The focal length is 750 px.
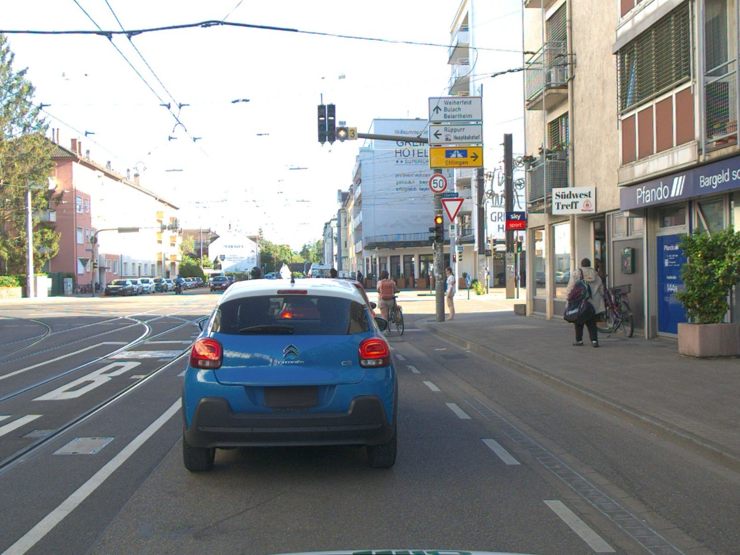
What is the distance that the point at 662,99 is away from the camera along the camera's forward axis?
12998 millimetres

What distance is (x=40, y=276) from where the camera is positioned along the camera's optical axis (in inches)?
2382

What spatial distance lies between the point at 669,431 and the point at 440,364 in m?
6.58

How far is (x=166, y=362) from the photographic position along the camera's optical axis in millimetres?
13153

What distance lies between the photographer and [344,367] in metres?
5.60

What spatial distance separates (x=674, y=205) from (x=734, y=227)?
211cm

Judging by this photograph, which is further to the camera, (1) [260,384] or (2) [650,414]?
(2) [650,414]

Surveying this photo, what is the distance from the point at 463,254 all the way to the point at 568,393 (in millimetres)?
58504

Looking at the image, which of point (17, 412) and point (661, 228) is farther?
point (661, 228)

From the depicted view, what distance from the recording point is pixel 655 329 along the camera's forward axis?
48.4 ft

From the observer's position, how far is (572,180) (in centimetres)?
1897

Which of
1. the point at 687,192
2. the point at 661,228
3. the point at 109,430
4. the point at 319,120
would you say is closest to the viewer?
the point at 109,430

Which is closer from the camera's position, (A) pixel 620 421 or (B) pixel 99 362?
(A) pixel 620 421

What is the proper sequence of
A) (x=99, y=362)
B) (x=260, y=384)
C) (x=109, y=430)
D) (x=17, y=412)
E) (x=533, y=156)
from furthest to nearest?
(x=533, y=156) → (x=99, y=362) → (x=17, y=412) → (x=109, y=430) → (x=260, y=384)

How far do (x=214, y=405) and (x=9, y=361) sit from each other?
9.91 metres

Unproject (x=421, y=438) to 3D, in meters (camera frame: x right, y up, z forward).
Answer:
(0.49, -1.47, 7.17)

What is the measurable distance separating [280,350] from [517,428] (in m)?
3.26

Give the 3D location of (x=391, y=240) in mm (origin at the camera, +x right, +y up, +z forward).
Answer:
(2095, 3491, 74087)

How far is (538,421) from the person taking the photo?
7950 mm

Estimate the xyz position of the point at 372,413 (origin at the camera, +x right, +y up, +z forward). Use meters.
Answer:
(0.02, -0.96, 5.57)

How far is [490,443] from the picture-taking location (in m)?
7.00

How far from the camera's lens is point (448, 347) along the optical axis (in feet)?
52.6

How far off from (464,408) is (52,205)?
6726 cm
